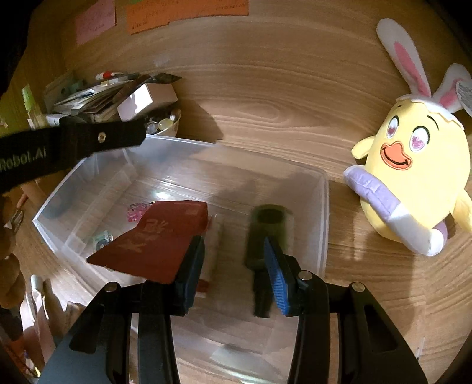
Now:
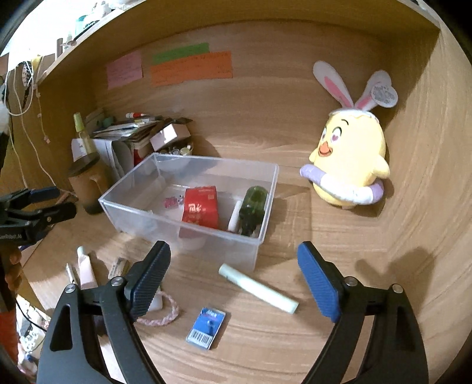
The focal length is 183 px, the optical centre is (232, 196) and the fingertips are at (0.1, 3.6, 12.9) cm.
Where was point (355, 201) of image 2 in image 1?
[426, 254]
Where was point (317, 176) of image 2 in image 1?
[386, 205]
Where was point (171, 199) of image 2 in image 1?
[138, 208]
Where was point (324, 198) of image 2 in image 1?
[377, 228]
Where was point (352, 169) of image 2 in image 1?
[432, 203]
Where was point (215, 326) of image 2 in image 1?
out of view
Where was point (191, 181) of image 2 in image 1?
[173, 171]
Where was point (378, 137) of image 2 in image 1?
[467, 161]
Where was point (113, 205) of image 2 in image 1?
[50, 231]
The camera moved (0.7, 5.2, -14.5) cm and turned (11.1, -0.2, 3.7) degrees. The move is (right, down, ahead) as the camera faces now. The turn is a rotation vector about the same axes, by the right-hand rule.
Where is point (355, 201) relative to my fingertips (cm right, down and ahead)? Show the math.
Same point in image 1: (426, 254)
Lens distortion: too large to triangulate
Depth ~ 22.4 cm
Right of the camera ~ 18.0 cm
Down from the camera ~ 0.7 cm
Offset = (right, down, depth) - fingertips = (18.0, 0.7, 22.4) - (0.1, 3.6, 12.9) = (17.9, -2.9, 9.5) cm
Between the fingers? no
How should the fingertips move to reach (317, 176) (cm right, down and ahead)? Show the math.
Same point in image 1: (386, 205)
Lens distortion: too large to triangulate
Depth ~ 26.2 cm
Right of the camera ~ 13.3 cm
Down from the camera ~ -3.1 cm
Offset = (right, down, depth) - fingertips = (13.3, -3.1, 26.2) - (0.1, 3.6, 12.9) = (13.2, -6.7, 13.3) cm
Between the fingers? no
